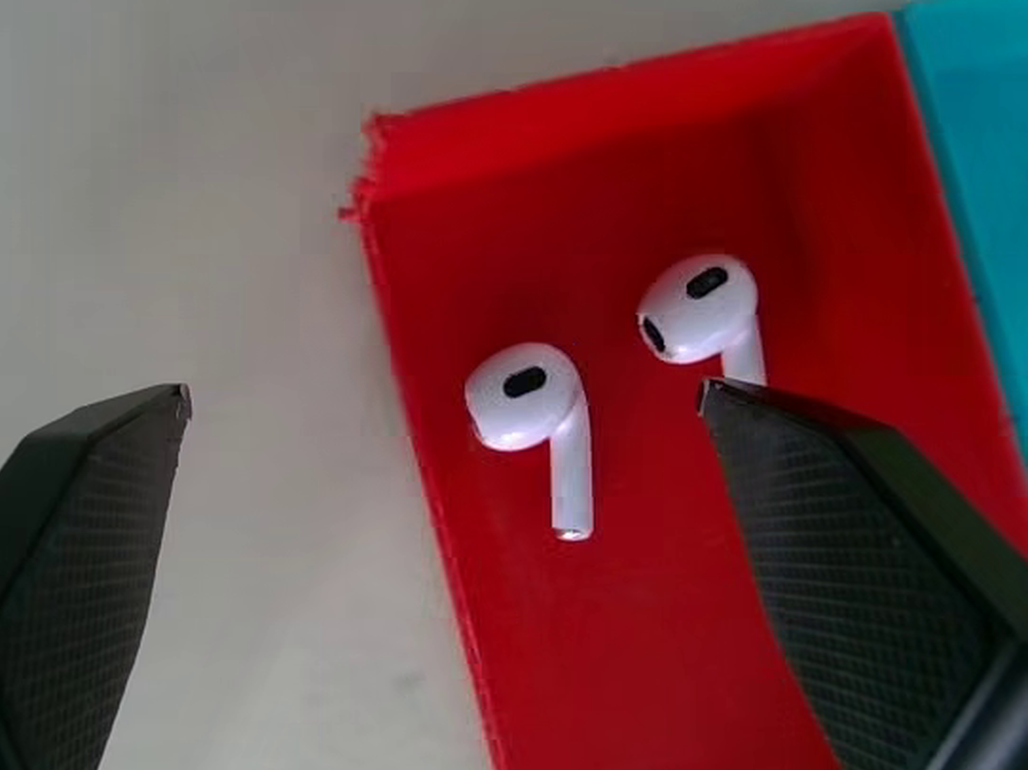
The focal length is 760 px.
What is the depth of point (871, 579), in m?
0.07
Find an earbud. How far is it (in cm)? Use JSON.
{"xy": [524, 397], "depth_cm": 14.8}
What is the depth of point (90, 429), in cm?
7.6
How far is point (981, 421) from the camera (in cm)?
14.2
